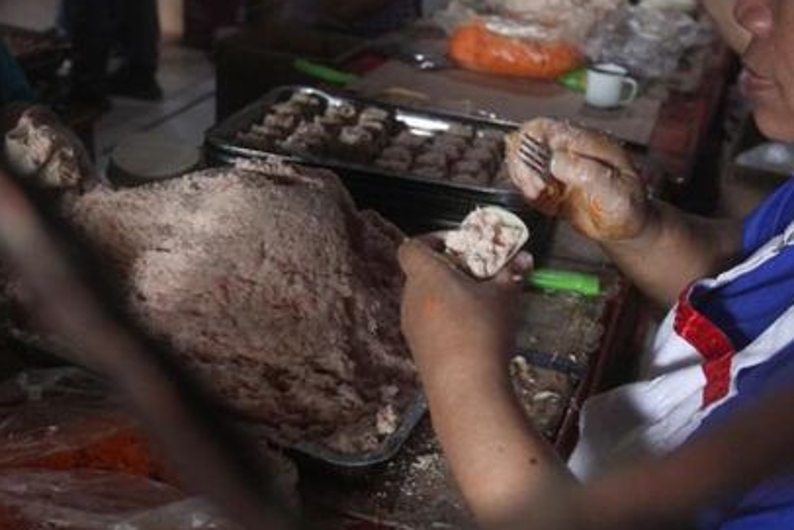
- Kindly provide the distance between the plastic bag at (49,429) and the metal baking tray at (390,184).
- 61.2 centimetres
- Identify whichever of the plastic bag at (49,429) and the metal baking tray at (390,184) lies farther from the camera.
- the metal baking tray
